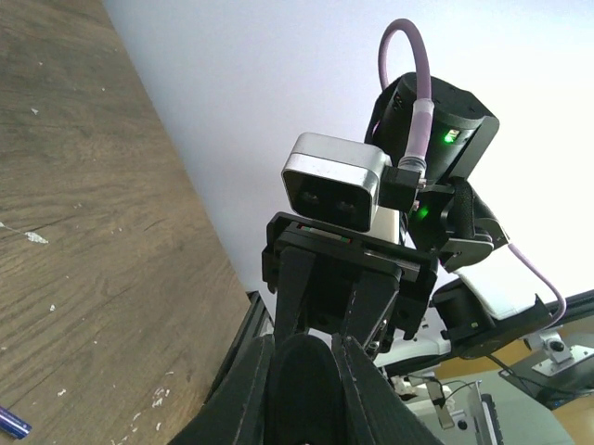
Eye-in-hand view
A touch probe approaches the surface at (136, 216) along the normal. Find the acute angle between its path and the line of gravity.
0°
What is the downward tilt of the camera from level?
10°
